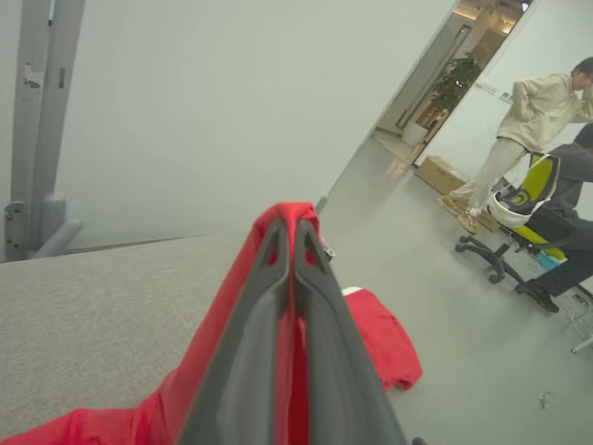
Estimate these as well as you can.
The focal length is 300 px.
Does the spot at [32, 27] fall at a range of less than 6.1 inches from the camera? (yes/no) no
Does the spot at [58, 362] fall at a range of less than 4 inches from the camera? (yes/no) no
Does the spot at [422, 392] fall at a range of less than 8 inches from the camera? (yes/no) no
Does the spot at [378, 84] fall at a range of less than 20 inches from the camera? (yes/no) no
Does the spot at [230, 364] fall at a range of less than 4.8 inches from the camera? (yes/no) yes
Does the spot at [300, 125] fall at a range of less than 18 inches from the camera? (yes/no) no
